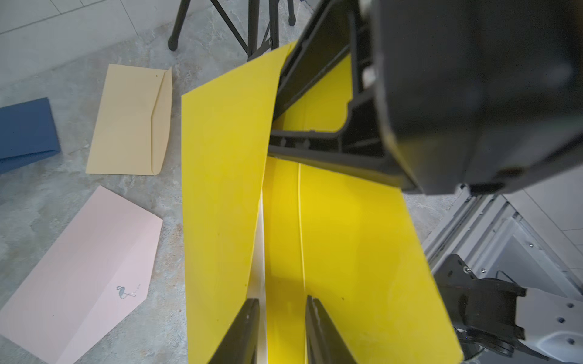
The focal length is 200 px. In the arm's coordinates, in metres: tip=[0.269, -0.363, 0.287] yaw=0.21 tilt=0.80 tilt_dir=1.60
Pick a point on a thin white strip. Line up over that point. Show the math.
Thin white strip: at (261, 246)
Going straight down, the gripper lands at: (279, 302)
Offset right in the picture ≈ -0.011 m
Offset up in the picture ≈ 0.026 m
Picture right, in the arm's axes = (cos(yaw), sin(yaw)) = (cos(0.21), sin(0.21)) = (0.978, 0.208)
Picture up, in the arm's axes = (-sin(yaw), cos(yaw)) = (-0.208, 0.978)
Move = offset right × picture right + offset up × picture up = -0.011 × (0.978, 0.208) + 0.026 × (-0.208, 0.978) = (-0.016, 0.023) m
Goal = tip + move = (0.269, -0.363) + (-0.016, 0.023) = (0.253, -0.340) m
Length of the move = √((-0.016)² + 0.023²) = 0.028 m
Already lined up (within 0.02 m)? 0.028 ≥ 0.02, so no
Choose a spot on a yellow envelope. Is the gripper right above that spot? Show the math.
Yellow envelope: at (363, 252)
Going straight down, the gripper lands at: (279, 302)
Offset right in the picture ≈ 0.032 m
Offset up in the picture ≈ 0.022 m
Picture right, in the arm's axes = (cos(yaw), sin(yaw)) = (cos(0.21), sin(0.21)) = (0.978, 0.208)
Picture up, in the arm's axes = (-sin(yaw), cos(yaw)) = (-0.208, 0.978)
Move = offset right × picture right + offset up × picture up = 0.032 × (0.978, 0.208) + 0.022 × (-0.208, 0.978) = (0.027, 0.028) m
Goal = tip + move = (0.269, -0.363) + (0.027, 0.028) = (0.296, -0.335) m
Length of the move = √(0.027² + 0.028²) = 0.039 m
Lined up (within 0.02 m)? 0.039 ≥ 0.02, so no
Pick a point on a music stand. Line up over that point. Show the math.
Music stand: at (253, 31)
Going straight down, the gripper lands at: (279, 302)
Offset right in the picture ≈ -0.023 m
Offset up in the picture ≈ 0.393 m
Picture right, in the arm's axes = (cos(yaw), sin(yaw)) = (cos(0.21), sin(0.21)) = (0.978, 0.208)
Picture up, in the arm's axes = (-sin(yaw), cos(yaw)) = (-0.208, 0.978)
Move = offset right × picture right + offset up × picture up = -0.023 × (0.978, 0.208) + 0.393 × (-0.208, 0.978) = (-0.104, 0.380) m
Goal = tip + move = (0.269, -0.363) + (-0.104, 0.380) = (0.165, 0.017) m
Length of the move = √((-0.104)² + 0.380²) = 0.394 m
Already lined up (within 0.02 m)? 0.394 ≥ 0.02, so no
